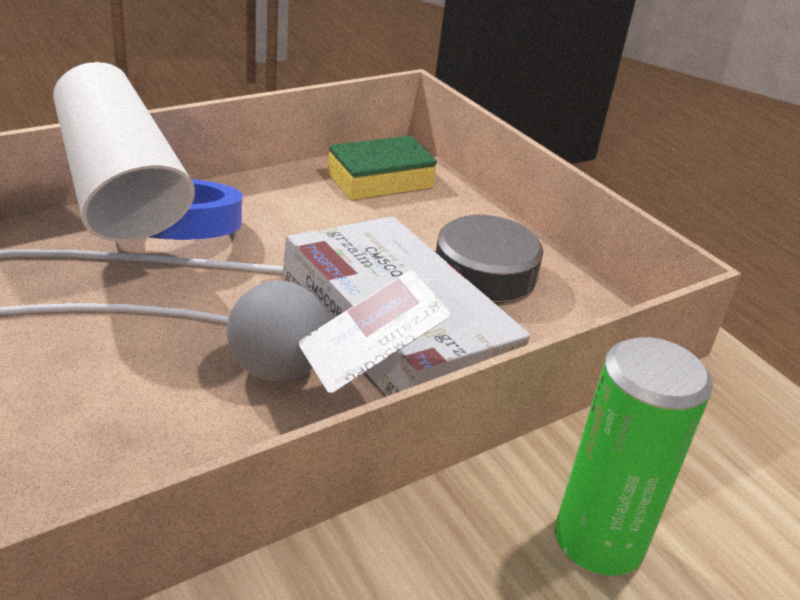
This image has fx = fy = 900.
Of the ball at (274, 330) and the sponge at (381, 167), the more distant from the viewpoint is the sponge.
Of the spot at pixel (537, 253) and the spot at pixel (171, 493), the more distant from the viewpoint is the spot at pixel (537, 253).
Of the spot at pixel (631, 437) and the spot at pixel (550, 389), the more distant from the viewpoint is the spot at pixel (550, 389).
Of the can at (630, 453) and the spot at pixel (280, 297), the more distant from the viewpoint is the spot at pixel (280, 297).
Of the spot at pixel (482, 315) and the spot at pixel (257, 509), the more distant from the viewpoint is the spot at pixel (482, 315).
A string stretched from the can at (630, 453) to the ball at (274, 330) would measure 23.1 cm.
